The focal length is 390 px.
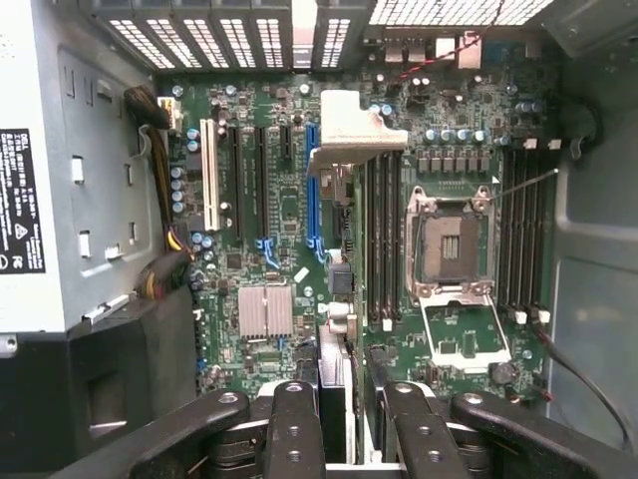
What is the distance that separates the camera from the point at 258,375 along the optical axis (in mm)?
338

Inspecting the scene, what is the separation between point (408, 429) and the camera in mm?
85

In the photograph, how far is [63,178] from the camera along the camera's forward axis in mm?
185

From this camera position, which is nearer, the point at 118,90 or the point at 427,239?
the point at 118,90

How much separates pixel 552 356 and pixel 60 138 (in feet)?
1.17

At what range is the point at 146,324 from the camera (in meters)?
0.22

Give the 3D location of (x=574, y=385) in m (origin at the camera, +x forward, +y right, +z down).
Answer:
(0.316, 0.209, 0.115)

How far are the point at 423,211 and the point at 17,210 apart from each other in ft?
0.88

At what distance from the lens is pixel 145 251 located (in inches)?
11.08

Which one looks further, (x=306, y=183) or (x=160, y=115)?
(x=306, y=183)

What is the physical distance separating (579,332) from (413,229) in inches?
6.09

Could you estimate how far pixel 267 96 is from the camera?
1.025 feet

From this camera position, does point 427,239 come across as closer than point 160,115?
No

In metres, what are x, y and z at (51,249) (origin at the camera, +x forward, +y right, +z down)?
(0.178, -0.122, 0.003)

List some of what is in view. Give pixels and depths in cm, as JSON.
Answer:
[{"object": "open processor socket", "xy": [449, 244], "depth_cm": 33.3}, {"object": "gpu", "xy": [337, 374], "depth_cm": 13.0}, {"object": "heatsink", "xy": [264, 309], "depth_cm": 32.7}]

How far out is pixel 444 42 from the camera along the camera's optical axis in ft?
0.94

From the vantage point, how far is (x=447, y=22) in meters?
0.27

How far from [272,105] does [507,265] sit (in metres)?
0.24
